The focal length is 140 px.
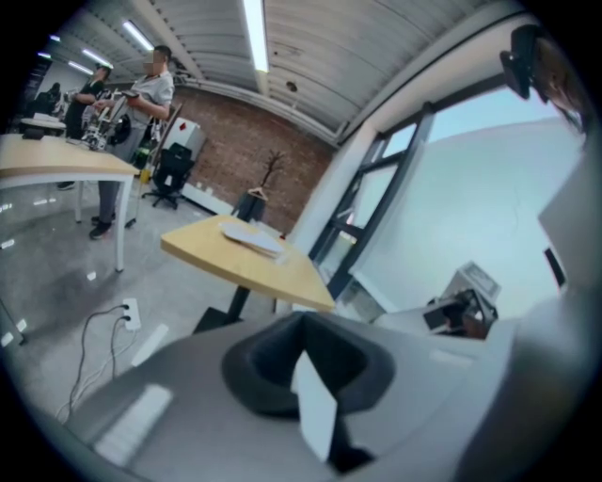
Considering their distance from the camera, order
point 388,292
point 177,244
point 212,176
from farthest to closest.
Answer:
point 212,176, point 388,292, point 177,244

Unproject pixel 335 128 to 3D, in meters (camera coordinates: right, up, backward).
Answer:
(0.708, 2.459, -2.559)

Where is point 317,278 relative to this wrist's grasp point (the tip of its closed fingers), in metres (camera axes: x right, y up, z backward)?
(0.065, -0.127, -0.575)

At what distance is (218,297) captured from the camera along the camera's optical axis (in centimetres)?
113.7

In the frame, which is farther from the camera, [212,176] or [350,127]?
[212,176]

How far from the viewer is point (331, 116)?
2270mm

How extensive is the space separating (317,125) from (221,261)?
117.89 inches

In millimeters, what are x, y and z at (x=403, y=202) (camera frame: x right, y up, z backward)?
(797, 308, -969)

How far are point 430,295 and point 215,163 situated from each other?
150.60 inches

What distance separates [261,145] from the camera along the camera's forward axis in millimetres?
2628

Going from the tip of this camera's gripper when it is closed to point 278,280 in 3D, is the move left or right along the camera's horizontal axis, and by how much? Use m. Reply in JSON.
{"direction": "left", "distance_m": 0.092}

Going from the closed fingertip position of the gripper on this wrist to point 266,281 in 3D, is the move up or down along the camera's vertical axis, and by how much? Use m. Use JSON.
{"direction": "down", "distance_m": 0.074}

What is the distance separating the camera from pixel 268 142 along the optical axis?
2627 mm

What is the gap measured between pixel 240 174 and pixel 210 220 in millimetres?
2629

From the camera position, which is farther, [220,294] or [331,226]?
[331,226]

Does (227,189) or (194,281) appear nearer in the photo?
(194,281)

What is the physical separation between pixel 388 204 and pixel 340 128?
2.309m

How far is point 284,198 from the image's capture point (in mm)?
2962

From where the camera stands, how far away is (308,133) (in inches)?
104.66

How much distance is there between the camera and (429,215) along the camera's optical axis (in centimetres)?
72.8

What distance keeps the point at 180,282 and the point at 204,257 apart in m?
1.028

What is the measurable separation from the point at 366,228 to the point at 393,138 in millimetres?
1639

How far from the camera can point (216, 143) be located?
8.111ft

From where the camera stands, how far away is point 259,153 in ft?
8.757

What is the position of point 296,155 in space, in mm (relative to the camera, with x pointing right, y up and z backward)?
(-126, 1841, -2765)

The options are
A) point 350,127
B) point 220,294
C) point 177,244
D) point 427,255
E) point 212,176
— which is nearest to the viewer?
point 177,244

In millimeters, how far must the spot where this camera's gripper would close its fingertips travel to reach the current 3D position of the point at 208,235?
546
